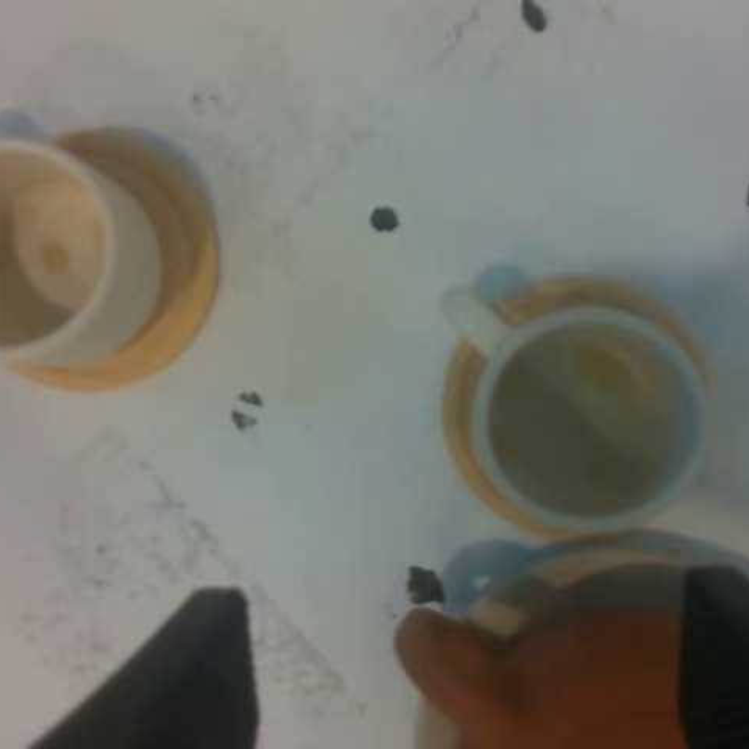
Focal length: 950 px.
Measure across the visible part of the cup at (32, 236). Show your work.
Real size ≈ 5.4 cm
Edges: (10, 360), (50, 144)
Apparent size = √((50 - 10)² + (360 - 144)²) = 220 px
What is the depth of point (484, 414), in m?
0.23
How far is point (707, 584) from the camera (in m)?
0.11
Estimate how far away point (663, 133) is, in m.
0.27
